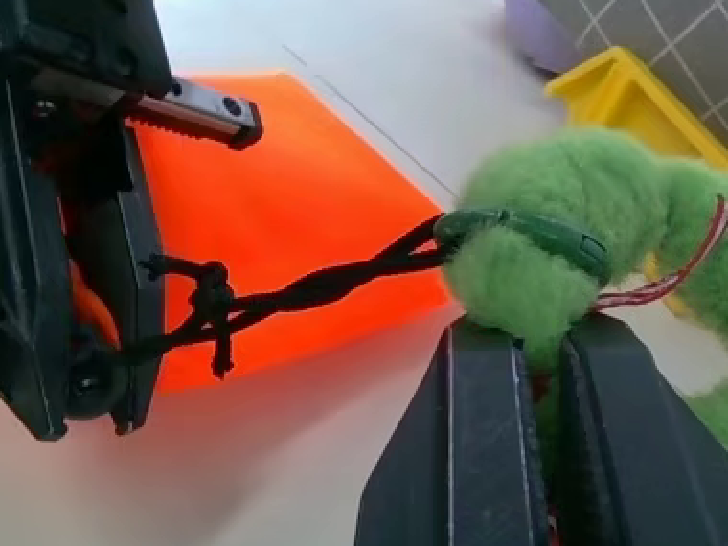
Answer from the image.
I want the depth gap: how far behind the point at [18, 274] is the point at [146, 91]?
1.5 in
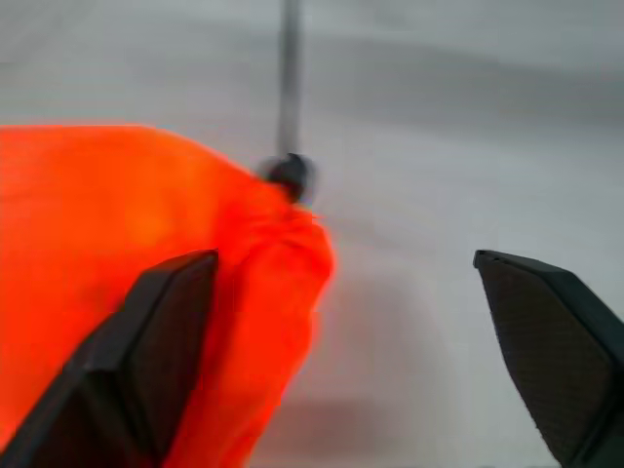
I want the depth gap: how far behind the point at [594, 407] is the point at [323, 249]?
2.0 in
